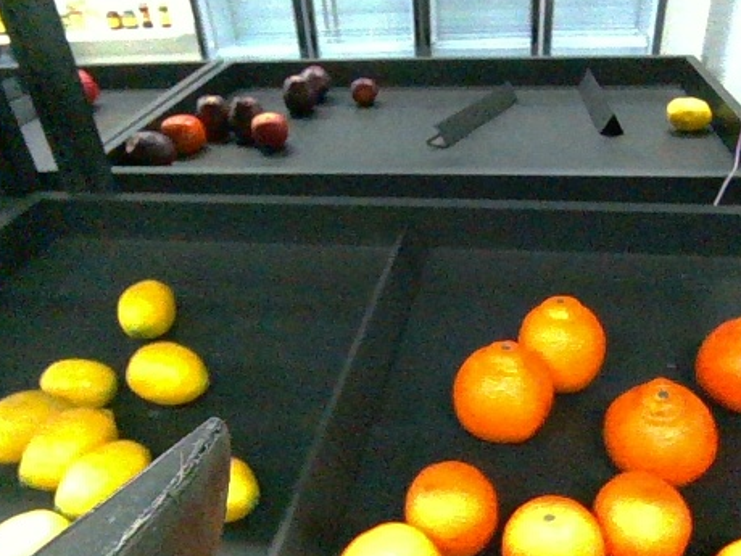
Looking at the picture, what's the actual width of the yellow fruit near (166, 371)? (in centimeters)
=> 8.3 cm
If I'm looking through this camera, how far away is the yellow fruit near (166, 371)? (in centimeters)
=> 68.1 cm
